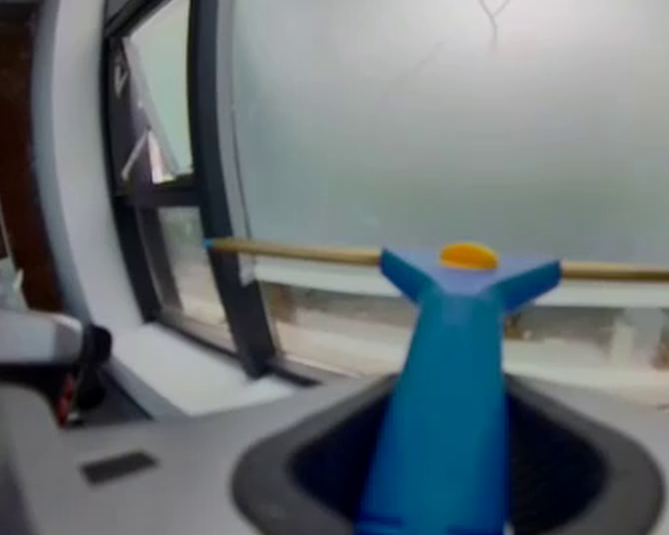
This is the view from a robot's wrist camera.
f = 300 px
Out of the spot at pixel (x=401, y=73) and the spot at pixel (x=523, y=295), closest to the camera is the spot at pixel (x=523, y=295).
The estimated depth of the spot at pixel (x=291, y=95) from the camera is 78.0 cm.
As for the spot at pixel (x=405, y=169) and the spot at pixel (x=483, y=255), the farther away is the spot at pixel (x=405, y=169).
The distance between the lens and the spot at pixel (x=343, y=255) is 16.0 cm.
Along the camera's viewing axis, the spot at pixel (x=439, y=151) is 59.6 cm out.
The distance separating the spot at pixel (x=401, y=73) and the spot at pixel (x=483, y=255) is roughly 64.2 cm.
